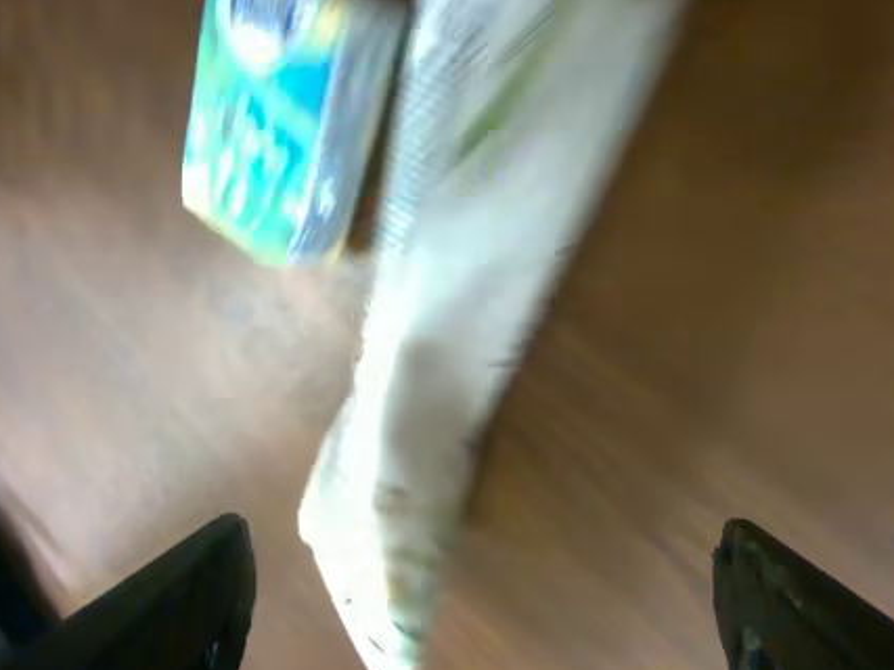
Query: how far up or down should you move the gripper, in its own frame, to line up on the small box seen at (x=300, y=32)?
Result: up 2.5 in
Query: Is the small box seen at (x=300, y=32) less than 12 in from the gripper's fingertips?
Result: yep
